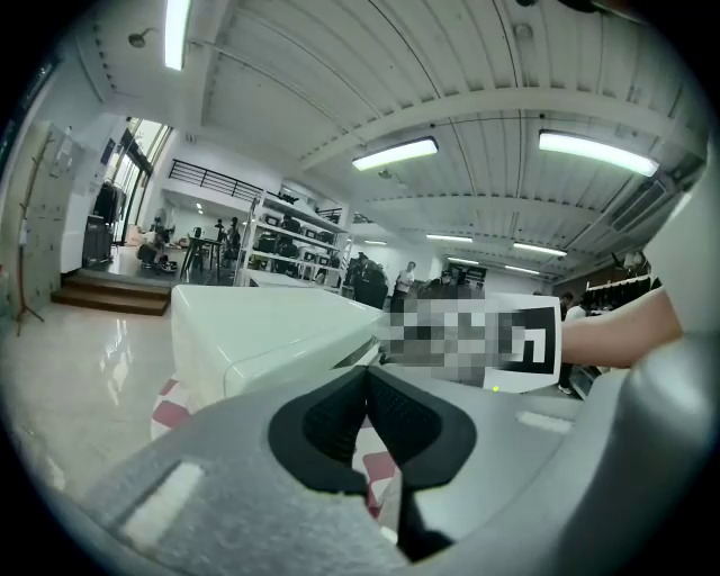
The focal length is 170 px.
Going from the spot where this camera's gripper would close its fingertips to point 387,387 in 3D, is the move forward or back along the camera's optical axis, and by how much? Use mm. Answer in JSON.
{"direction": "back", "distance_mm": 27}

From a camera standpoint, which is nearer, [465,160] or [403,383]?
[403,383]

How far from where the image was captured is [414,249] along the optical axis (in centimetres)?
460.2

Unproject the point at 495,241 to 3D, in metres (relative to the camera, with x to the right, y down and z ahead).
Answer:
(3.494, -1.088, 3.702)

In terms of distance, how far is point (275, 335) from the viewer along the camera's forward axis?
0.584 feet

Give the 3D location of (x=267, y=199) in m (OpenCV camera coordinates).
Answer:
(-1.388, -1.221, 2.153)

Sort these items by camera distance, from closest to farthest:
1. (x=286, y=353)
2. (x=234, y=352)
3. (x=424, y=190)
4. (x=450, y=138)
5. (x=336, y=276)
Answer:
1. (x=234, y=352)
2. (x=286, y=353)
3. (x=450, y=138)
4. (x=424, y=190)
5. (x=336, y=276)

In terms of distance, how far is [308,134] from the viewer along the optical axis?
195.7 centimetres

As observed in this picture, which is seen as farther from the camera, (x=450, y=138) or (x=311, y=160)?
(x=311, y=160)

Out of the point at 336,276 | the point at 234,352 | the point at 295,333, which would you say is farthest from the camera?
the point at 336,276

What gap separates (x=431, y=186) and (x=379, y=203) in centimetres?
141.8

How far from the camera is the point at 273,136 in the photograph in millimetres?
2020

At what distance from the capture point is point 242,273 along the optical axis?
2.096 metres

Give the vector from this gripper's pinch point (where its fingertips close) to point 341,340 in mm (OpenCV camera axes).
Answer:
(-37, 27, 120)

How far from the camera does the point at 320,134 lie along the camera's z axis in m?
1.949

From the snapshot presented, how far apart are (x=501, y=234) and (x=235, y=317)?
508.7 centimetres

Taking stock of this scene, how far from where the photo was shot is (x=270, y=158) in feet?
7.718

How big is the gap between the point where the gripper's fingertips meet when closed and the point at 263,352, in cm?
10.5

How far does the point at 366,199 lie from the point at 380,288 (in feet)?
9.500

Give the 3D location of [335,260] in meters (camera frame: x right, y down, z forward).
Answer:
(-0.547, -0.471, 3.506)

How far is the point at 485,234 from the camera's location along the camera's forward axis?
382.0cm

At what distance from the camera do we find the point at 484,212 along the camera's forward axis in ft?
9.337

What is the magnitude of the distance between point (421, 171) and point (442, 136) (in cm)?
84.4

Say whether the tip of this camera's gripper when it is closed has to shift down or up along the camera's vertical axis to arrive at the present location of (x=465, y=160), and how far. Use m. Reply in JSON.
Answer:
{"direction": "up", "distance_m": 1.713}

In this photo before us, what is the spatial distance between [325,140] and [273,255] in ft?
6.327

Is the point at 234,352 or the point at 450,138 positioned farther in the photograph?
the point at 450,138

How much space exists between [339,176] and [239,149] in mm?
1894
